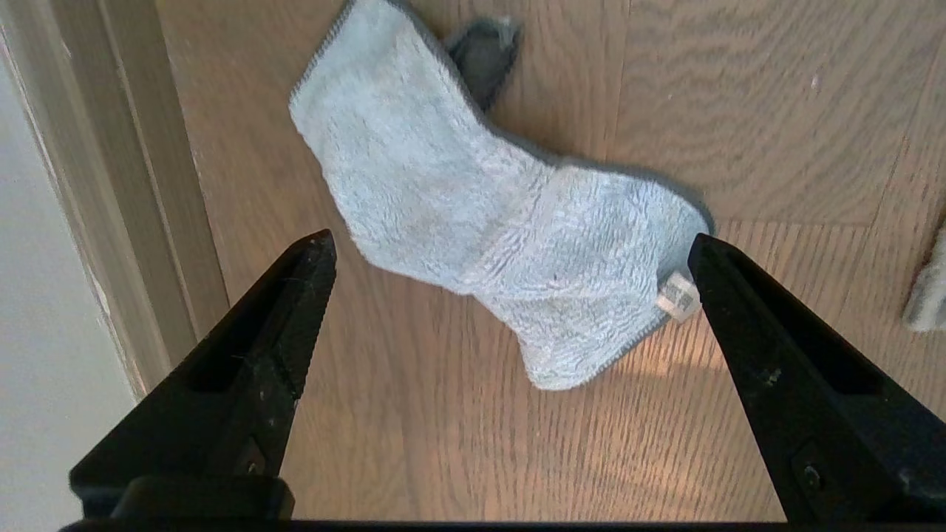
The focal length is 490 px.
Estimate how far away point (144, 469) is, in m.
0.060
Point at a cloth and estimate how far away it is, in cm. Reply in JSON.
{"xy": [473, 185], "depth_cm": 22.4}
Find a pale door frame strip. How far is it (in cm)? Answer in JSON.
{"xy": [126, 185], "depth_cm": 24.5}
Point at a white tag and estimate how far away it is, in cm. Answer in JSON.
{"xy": [680, 295], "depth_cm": 24.7}
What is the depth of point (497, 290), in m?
0.249
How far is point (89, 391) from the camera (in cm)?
24.3
